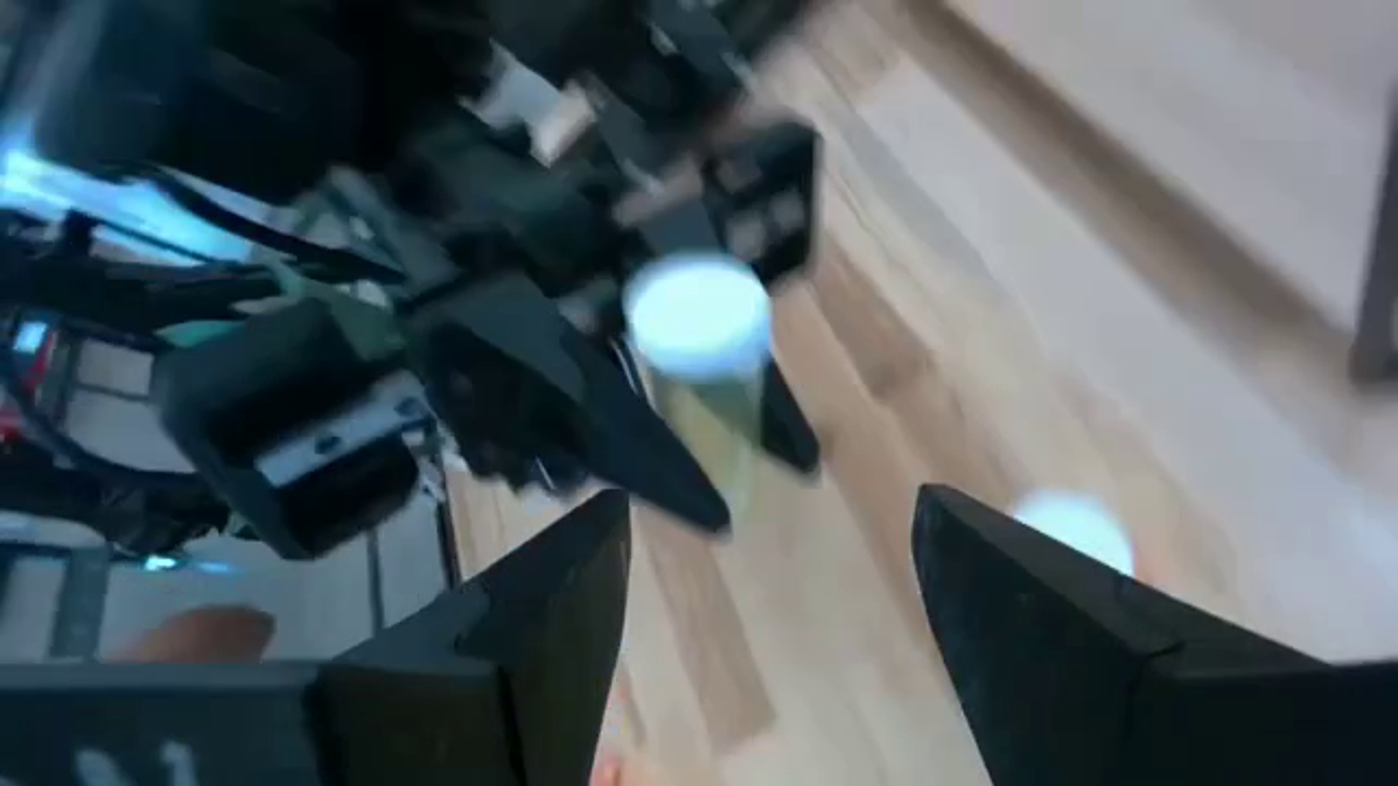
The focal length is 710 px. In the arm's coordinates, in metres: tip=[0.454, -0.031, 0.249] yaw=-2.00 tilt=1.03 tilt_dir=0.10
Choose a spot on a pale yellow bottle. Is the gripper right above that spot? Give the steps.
Pale yellow bottle: at (695, 295)
Going straight down, the gripper lands at: (1130, 659)
Offset right in the picture ≈ -0.014 m
Offset up in the picture ≈ 0.045 m
Picture right, in the arm's axes = (cos(yaw), sin(yaw)) = (cos(-2.00), sin(-2.00)) = (-0.416, -0.909)
Picture up, in the arm's axes = (-sin(yaw), cos(yaw)) = (0.909, -0.416)
Move = offset right × picture right + offset up × picture up = -0.014 × (-0.416, -0.909) + 0.045 × (0.909, -0.416) = (0.047, -0.006) m
Goal = tip + move = (0.454, -0.031) + (0.047, -0.006) = (0.501, -0.037) m
Distance to move = √(0.047² + (-0.006)²) = 0.047 m
Lined up (within 0.02 m)? 0.047 ≥ 0.02, so no
